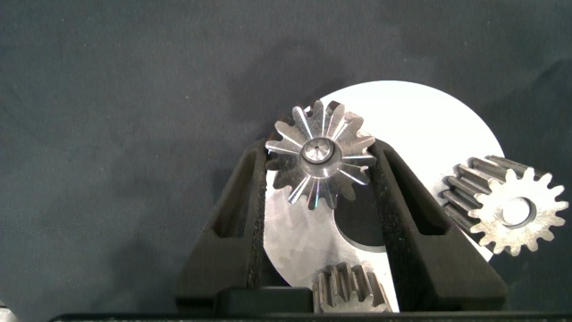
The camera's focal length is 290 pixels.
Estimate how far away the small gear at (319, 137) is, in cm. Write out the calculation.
Physical size ≈ 3.6 cm
Endpoints: (318, 100), (322, 197)
Apparent size = √((322 - 318)² + (197 - 100)²) = 97 px
Distance from the camera = focal length · physical size / apparent size = 290 · 3.6 / 97 = 10.8 cm
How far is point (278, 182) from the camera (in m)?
0.111
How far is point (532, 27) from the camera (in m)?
0.142
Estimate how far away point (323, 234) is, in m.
0.157
